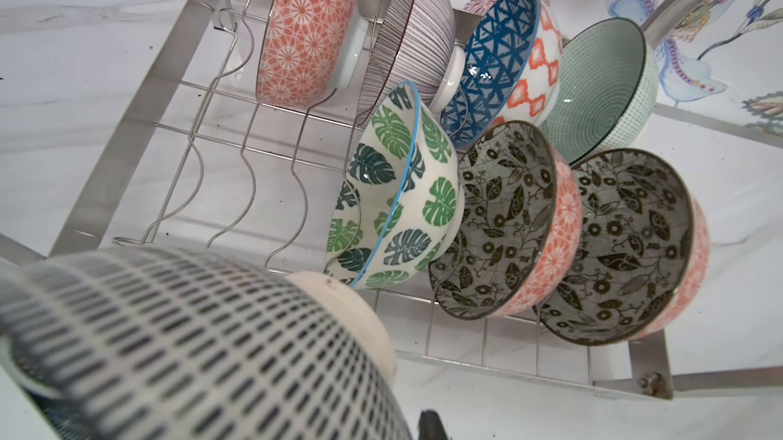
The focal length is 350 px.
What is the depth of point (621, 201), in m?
0.245
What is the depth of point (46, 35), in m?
0.312
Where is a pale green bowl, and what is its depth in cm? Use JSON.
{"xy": [609, 71], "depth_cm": 25.1}
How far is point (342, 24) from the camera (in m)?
0.222
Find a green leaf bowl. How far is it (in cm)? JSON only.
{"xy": [400, 200], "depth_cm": 15.2}
